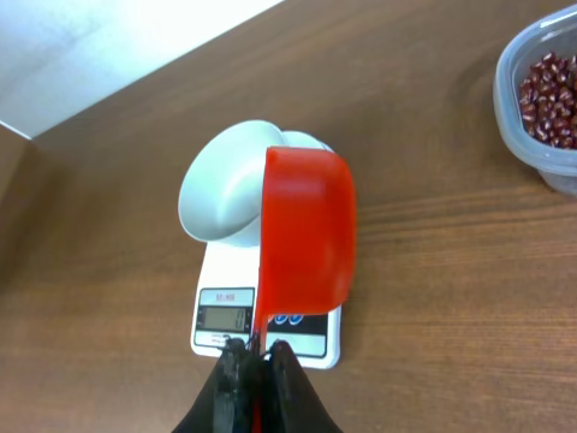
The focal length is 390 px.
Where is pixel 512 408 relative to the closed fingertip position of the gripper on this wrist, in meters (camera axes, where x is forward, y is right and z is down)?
(0.147, 0.141, 0.081)

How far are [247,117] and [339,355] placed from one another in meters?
0.33

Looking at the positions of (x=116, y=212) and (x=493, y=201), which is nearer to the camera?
(x=493, y=201)

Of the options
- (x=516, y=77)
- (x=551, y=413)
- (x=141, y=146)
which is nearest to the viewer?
(x=551, y=413)

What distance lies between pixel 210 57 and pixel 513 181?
0.50m

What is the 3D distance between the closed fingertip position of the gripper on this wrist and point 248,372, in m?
0.02

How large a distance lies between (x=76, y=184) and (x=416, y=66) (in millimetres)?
609

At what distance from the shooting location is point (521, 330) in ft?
0.84

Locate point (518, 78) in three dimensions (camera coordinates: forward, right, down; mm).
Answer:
(267, 152, -91)

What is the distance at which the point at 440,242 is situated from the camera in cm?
30.8

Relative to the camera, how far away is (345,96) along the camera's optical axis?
0.43 m

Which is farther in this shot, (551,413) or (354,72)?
(354,72)

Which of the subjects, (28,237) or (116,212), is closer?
(116,212)

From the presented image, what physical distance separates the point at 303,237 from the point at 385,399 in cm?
23.1

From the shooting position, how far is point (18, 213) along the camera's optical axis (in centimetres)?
78.9

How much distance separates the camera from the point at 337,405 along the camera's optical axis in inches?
11.59

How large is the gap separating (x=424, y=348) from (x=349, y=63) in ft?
1.05

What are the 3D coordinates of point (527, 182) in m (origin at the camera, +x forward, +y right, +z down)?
(0.294, 0.174, -0.025)

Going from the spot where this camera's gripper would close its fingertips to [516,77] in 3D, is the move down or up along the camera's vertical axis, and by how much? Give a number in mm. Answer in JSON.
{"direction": "up", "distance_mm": 126}

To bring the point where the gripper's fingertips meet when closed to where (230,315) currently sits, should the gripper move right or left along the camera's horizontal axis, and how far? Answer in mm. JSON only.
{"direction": "left", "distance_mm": 48}

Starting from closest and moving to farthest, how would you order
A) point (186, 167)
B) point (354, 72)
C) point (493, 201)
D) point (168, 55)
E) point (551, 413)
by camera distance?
point (551, 413) < point (493, 201) < point (354, 72) < point (186, 167) < point (168, 55)

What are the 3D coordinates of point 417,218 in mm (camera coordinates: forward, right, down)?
(326, 105, 1)

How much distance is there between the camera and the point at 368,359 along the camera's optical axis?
29.8 centimetres

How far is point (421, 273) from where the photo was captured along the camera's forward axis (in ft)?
1.00

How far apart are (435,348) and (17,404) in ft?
1.80

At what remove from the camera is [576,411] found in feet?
0.75

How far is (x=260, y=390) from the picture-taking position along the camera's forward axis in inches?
3.05
